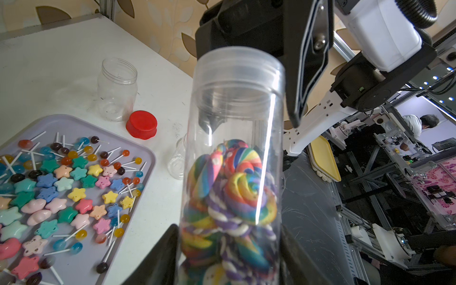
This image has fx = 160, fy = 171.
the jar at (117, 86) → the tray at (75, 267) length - 29.9 centimetres.
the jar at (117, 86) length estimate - 13.5 centimetres.
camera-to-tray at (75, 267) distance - 24.1 centimetres.
